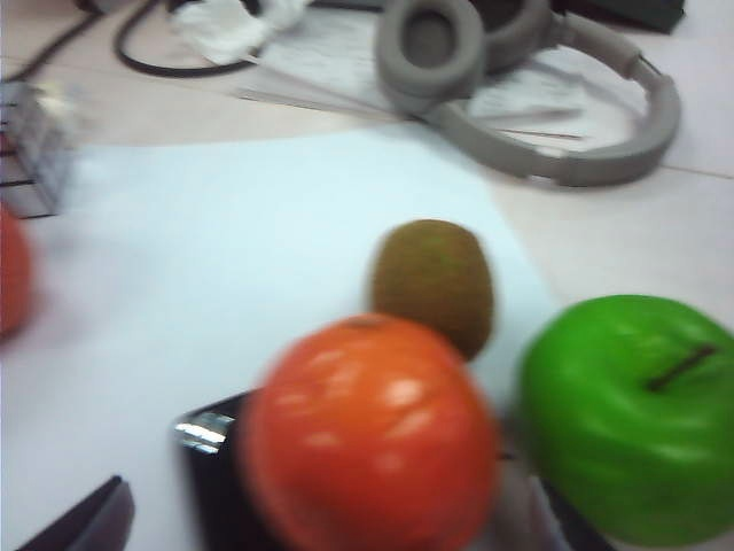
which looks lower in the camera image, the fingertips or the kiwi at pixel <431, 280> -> The fingertips.
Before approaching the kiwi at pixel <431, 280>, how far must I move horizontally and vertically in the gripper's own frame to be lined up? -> Right 30mm and down 23mm.
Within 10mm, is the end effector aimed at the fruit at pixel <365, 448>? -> No.
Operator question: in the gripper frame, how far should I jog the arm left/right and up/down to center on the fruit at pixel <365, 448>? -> Right 6mm and down 21mm.
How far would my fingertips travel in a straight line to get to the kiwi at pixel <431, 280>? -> 122mm.
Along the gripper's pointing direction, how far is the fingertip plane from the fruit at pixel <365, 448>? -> 28mm.
